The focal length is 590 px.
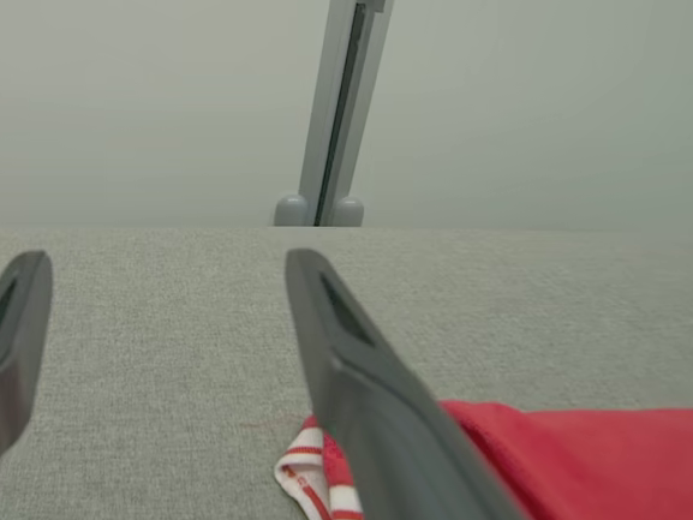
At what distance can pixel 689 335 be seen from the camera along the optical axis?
385mm

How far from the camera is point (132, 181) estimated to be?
0.698 m

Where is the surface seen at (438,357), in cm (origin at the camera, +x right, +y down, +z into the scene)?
(4.3, 4.7, 31.7)

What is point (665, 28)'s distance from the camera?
2.616 feet

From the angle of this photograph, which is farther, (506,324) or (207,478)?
(506,324)

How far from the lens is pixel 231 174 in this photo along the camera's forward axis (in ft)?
2.408

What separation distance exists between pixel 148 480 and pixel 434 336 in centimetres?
17.1

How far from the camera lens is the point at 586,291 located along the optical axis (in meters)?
0.415

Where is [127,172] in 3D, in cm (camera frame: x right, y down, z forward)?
(-26.6, -10.9, 68.9)

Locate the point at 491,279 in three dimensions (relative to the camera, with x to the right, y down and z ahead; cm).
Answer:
(8.7, 1.1, 40.8)

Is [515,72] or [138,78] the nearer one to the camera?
[138,78]

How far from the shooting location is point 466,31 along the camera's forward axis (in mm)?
725

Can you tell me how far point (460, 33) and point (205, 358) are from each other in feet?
1.889

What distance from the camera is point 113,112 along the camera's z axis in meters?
0.643

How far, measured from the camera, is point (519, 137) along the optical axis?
82.4cm

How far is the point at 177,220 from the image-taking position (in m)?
0.745

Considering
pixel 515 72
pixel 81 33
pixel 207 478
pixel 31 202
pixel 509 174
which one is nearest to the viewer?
pixel 207 478

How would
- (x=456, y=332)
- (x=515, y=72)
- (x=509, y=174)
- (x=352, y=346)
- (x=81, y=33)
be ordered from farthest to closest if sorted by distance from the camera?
(x=509, y=174), (x=515, y=72), (x=81, y=33), (x=456, y=332), (x=352, y=346)

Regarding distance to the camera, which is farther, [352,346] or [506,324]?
[506,324]

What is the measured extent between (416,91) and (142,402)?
0.593 m

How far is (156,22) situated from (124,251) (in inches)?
14.21

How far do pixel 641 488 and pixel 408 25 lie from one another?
59.2 centimetres

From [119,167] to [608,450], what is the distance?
60.7 cm
